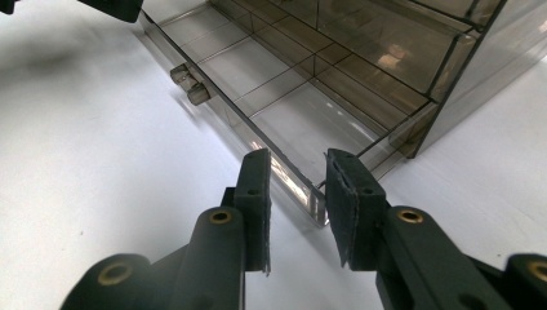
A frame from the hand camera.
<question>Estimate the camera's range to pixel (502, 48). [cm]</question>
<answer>11.0 cm</answer>
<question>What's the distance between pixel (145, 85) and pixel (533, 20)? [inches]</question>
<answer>8.4 in</answer>
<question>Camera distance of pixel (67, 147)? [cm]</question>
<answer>16.9 cm</answer>
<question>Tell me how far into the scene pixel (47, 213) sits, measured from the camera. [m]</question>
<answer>0.143 m</answer>
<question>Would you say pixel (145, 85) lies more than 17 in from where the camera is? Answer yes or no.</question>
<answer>No</answer>
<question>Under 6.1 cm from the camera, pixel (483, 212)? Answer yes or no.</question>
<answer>No</answer>
